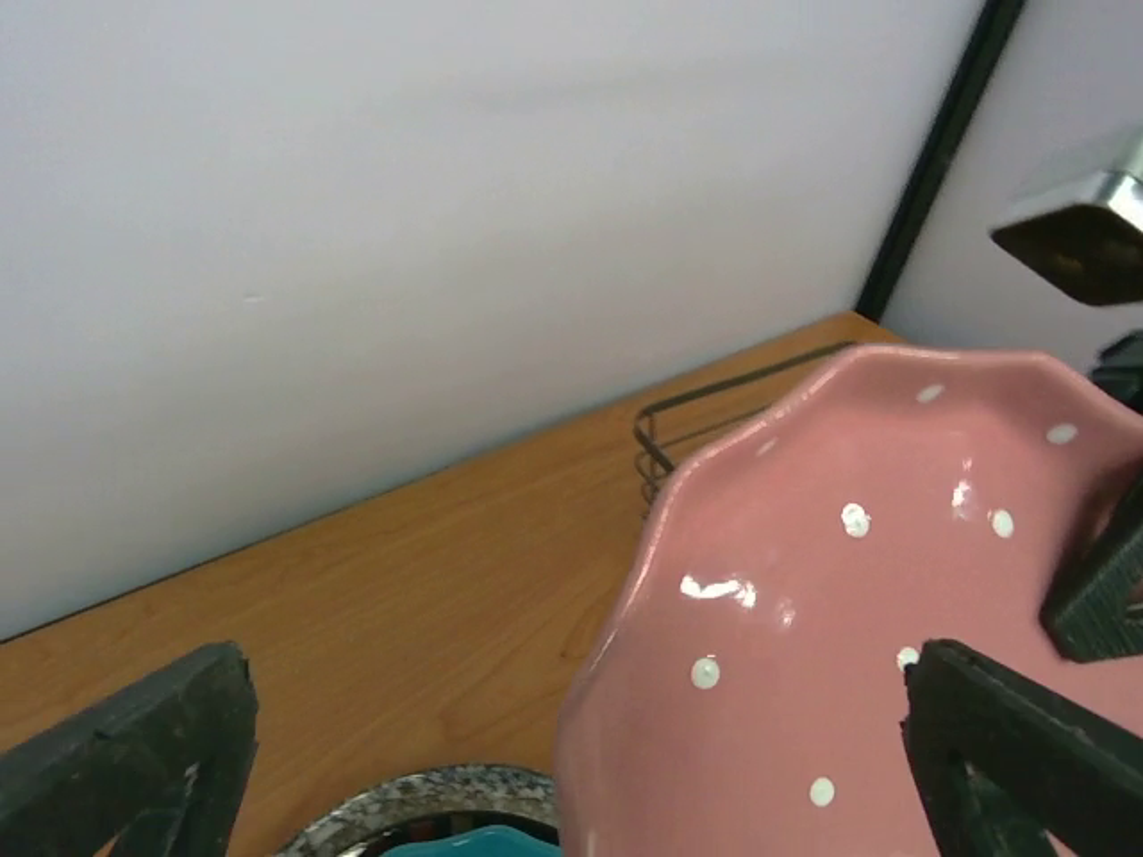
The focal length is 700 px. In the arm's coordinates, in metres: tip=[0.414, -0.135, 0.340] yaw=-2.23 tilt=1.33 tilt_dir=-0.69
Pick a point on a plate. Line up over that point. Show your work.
Plate: at (902, 507)
Where the gripper would land: (547, 829)
Gap right in the image ≈ 0.076 m
Gap up in the image ≈ 0.059 m
Image right, in the arm's axes = (cos(yaw), sin(yaw)) = (cos(-2.23), sin(-2.23)) = (-0.612, -0.790)
Image up, in the arm's axes = (-sin(yaw), cos(yaw)) = (0.790, -0.612)
Move = gap right × image right + gap up × image up = 0.076 × (-0.612, -0.790) + 0.059 × (0.790, -0.612) = (0.000, -0.096) m
New position = tip + move = (0.414, -0.135) + (0.000, -0.096) = (0.414, -0.231) m
Length of the move = √(0.000² + (-0.096)²) = 0.096 m
Lined up before the move (within 0.02 m)? 0.096 ≥ 0.02, so no
